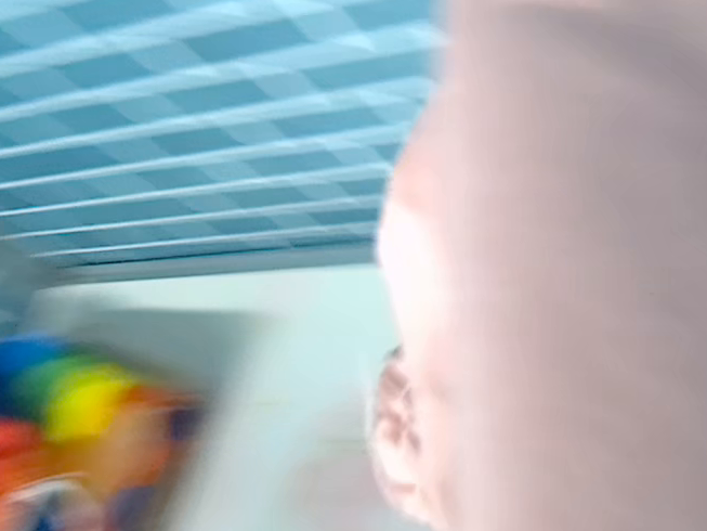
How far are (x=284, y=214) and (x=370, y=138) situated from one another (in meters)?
0.164

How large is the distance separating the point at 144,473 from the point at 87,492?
0.042 meters

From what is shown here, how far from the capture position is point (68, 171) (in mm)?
717

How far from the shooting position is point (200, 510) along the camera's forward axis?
676 mm

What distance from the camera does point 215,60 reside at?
51.7 cm

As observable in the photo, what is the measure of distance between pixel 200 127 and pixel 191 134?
19mm

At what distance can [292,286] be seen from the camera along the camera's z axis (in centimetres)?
73.2

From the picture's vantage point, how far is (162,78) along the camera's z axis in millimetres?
554

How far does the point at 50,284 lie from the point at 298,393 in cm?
36.9

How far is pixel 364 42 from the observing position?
0.460 meters

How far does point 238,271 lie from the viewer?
2.571ft

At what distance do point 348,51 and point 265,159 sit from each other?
0.162 metres

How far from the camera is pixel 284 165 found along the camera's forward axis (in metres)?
0.615

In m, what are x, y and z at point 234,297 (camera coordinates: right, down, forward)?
(-0.105, 0.027, 0.769)

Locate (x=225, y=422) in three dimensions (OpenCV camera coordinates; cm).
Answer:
(-10.1, 12.7, 70.5)

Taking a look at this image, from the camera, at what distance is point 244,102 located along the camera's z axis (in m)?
0.553

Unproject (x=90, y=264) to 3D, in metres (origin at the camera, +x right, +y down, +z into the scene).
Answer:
(-0.272, -0.004, 0.907)
